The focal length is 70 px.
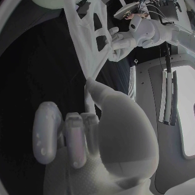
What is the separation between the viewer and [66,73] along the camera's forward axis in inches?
22.78

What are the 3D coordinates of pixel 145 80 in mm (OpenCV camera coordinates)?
(1433, -431, 1716)

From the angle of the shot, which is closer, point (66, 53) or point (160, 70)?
point (66, 53)

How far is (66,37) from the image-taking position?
57.1 cm

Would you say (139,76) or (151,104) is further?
(139,76)

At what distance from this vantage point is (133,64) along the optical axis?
2521 mm

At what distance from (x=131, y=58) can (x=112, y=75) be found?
6.109 ft

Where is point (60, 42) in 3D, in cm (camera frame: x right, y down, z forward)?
(-35.3, -42.1, 52.5)

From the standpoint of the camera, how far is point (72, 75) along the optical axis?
2.041 feet

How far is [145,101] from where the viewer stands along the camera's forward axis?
1384mm

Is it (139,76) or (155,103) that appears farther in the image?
(139,76)

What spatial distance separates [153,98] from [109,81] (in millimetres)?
1137

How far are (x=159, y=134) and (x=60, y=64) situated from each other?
1625 mm

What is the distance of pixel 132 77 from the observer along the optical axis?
86.90 inches

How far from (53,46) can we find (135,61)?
113.03 inches

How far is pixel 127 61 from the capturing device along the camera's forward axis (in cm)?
223.2

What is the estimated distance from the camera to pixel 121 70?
1.626m

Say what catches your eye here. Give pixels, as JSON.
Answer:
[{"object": "mask", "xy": [86, 41]}]
